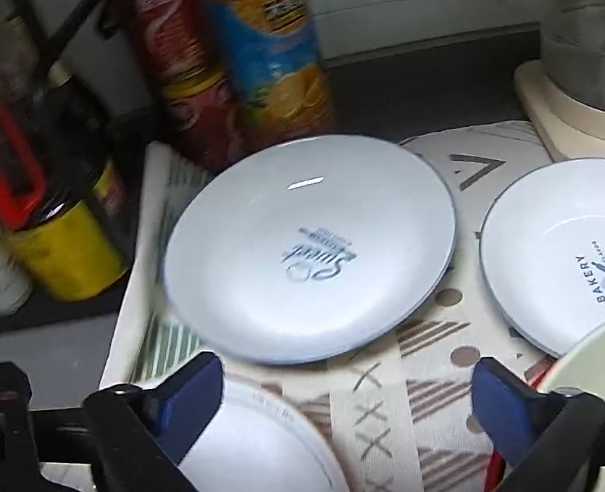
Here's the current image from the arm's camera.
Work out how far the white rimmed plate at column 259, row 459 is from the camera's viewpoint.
0.288 metres
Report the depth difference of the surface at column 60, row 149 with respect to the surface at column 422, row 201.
-0.071 metres
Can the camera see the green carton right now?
no
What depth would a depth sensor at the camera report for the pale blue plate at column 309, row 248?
0.404 metres
